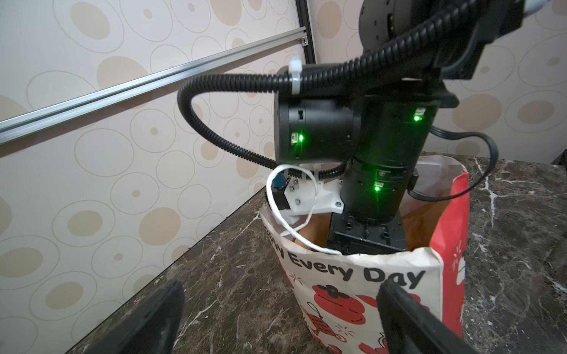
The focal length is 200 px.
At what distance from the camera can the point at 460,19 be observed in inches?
3.87

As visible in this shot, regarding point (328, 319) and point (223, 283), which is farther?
point (223, 283)

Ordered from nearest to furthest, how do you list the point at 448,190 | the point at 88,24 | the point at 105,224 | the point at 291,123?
the point at 291,123 < the point at 448,190 < the point at 88,24 < the point at 105,224

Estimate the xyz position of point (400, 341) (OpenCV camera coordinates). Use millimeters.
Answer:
(48, 62, 80)

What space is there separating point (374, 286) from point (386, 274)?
0.063ft

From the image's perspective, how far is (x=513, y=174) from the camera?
0.49m

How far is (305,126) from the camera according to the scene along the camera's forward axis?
0.442 ft

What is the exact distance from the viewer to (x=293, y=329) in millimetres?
354

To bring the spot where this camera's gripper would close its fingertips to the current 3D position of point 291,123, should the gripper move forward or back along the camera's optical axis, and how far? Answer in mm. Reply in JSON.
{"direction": "forward", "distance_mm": 39}

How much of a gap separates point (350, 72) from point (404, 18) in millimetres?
37

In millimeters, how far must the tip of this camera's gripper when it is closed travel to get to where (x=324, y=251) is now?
86

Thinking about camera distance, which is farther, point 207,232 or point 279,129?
point 207,232

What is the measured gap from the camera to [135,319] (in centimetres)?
6.8

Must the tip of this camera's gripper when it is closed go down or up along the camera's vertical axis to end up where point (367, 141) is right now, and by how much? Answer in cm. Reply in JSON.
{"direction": "up", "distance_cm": 7.7}

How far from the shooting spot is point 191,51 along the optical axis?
539mm

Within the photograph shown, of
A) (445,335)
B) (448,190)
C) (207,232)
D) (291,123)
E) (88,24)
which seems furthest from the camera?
(207,232)

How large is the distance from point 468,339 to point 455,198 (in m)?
0.25

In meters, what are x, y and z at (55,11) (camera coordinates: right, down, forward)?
(-0.422, -0.291, 0.370)

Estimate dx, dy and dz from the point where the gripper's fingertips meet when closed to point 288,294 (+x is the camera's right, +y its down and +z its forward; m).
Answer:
(0.017, 0.175, 0.313)

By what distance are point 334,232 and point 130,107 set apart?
544mm

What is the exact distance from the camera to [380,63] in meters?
0.11

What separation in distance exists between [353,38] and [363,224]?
0.75m

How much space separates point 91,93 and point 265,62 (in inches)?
19.87

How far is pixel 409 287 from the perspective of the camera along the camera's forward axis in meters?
0.15

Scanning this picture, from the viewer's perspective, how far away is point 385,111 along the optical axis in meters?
0.14

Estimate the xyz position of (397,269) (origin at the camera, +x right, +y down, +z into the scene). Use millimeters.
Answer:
(88, 65, 149)

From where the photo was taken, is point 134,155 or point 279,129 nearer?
point 279,129
